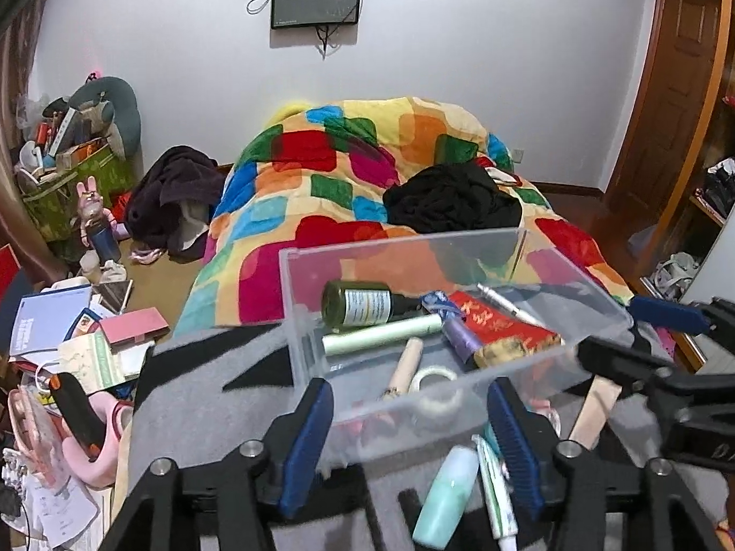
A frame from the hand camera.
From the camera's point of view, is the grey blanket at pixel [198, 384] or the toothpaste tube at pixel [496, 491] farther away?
The grey blanket is more distant.
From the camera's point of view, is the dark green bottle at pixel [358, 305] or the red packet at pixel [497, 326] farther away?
The red packet is more distant.
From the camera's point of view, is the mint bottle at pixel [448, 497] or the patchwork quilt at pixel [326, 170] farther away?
The patchwork quilt is more distant.
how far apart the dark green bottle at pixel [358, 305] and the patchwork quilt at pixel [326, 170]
Best guess: 56 cm.
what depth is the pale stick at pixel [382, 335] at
27 cm from the camera.
